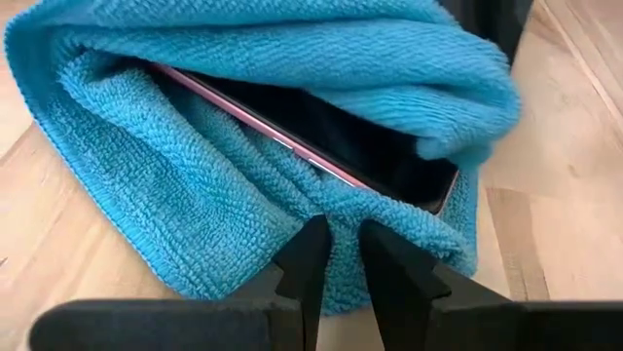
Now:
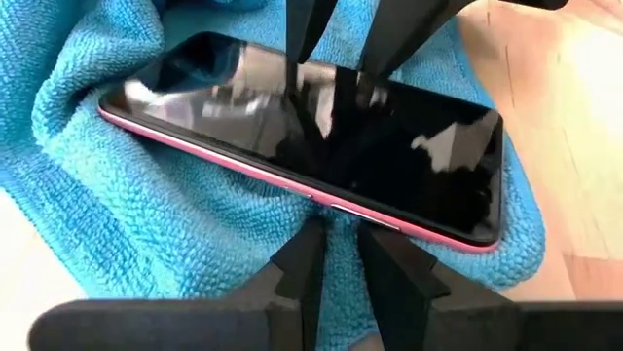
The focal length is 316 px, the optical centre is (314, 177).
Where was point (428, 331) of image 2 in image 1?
on the gripper
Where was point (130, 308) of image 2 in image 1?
on the gripper
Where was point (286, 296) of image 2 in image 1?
on the gripper
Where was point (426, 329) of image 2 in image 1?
on the gripper
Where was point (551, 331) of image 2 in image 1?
on the gripper
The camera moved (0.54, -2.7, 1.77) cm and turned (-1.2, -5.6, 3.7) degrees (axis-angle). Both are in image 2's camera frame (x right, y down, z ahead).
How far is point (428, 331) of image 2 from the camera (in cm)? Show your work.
Match in image 1: it moves with the camera, so can't triangulate
Depth ≈ 5.7 cm
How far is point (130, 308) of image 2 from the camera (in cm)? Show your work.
Match in image 1: it moves with the camera, so can't triangulate
Depth ≈ 3.4 cm
